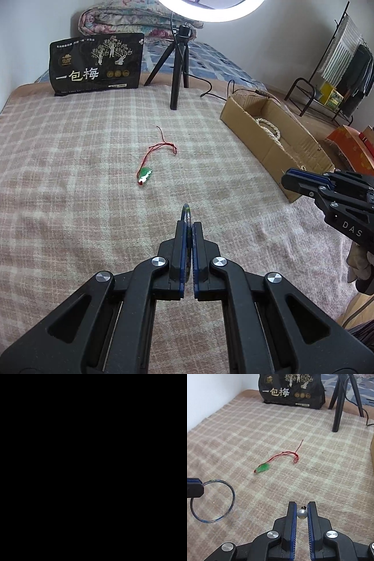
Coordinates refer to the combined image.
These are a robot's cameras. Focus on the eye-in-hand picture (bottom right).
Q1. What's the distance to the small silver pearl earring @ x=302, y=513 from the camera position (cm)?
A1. Maybe 11.7 centimetres.

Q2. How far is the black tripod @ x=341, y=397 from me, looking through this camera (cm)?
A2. I'd say 31.9 centimetres.

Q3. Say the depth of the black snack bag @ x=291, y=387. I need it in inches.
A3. 17.2 inches from the camera.

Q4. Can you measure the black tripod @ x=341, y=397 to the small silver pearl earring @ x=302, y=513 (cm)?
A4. My estimate is 32.3 centimetres.

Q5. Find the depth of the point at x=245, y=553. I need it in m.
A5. Looks like 0.070 metres.

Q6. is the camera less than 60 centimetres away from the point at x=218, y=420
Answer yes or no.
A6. yes

